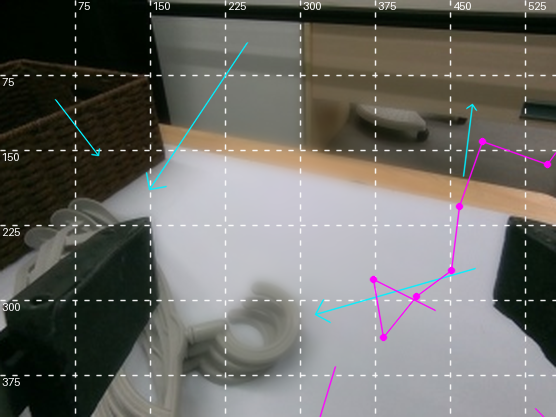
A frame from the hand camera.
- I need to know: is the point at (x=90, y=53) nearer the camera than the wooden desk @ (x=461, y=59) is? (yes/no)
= No
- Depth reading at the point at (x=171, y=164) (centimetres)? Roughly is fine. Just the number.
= 54
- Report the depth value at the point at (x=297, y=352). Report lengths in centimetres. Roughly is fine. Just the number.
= 28
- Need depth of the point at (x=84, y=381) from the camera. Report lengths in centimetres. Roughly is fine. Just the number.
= 6
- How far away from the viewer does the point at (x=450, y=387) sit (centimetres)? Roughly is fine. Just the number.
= 25
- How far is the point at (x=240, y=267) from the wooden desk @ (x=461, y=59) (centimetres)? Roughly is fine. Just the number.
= 121
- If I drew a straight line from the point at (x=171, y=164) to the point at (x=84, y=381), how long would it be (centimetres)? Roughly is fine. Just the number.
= 50
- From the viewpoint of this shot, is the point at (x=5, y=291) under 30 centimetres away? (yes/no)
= No
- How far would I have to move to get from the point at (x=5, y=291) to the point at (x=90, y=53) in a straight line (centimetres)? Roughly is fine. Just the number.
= 133
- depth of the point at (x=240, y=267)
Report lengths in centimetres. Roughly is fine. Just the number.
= 36
